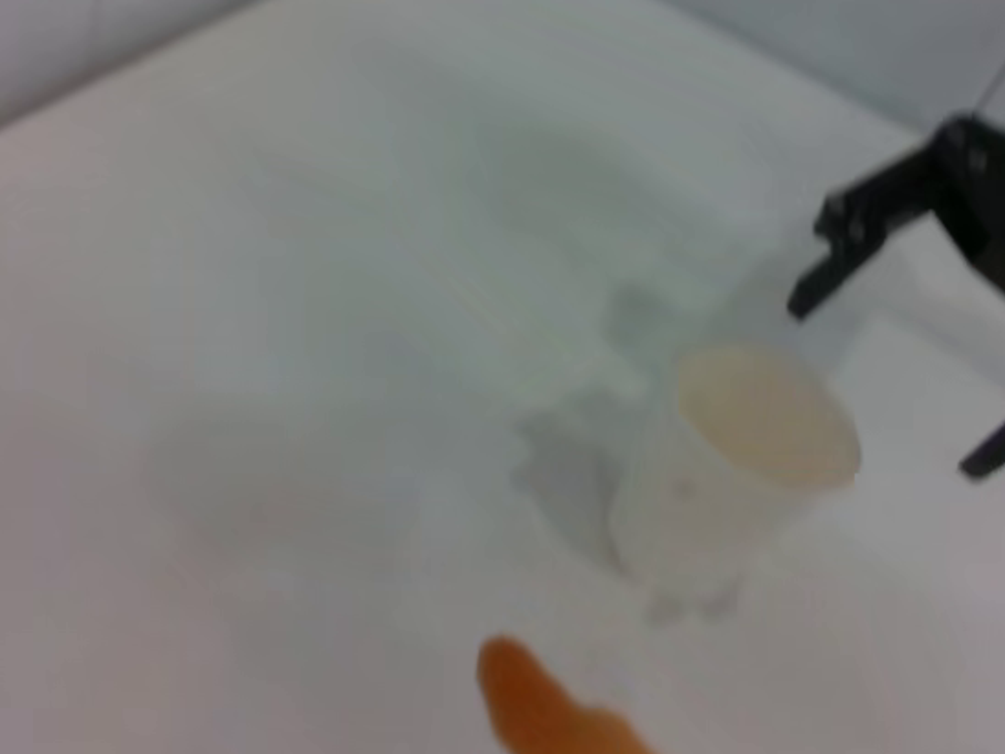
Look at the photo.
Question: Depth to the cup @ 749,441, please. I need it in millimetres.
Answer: 408 mm

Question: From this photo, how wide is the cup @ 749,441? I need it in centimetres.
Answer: 5.8 cm

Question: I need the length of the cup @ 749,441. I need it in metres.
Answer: 0.099 m

